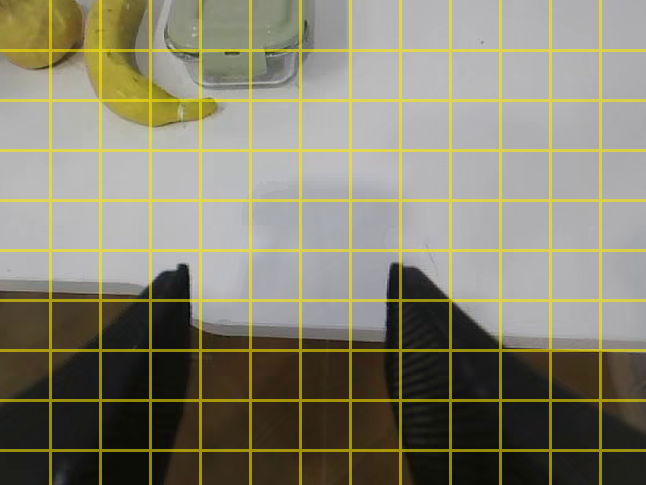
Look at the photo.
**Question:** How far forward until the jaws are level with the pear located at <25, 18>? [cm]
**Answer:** 36.4

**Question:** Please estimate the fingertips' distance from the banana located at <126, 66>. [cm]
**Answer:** 35.1

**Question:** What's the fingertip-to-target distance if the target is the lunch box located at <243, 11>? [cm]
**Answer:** 33.5

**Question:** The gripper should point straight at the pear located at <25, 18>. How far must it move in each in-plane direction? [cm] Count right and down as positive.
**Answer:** -19.3, -0.6

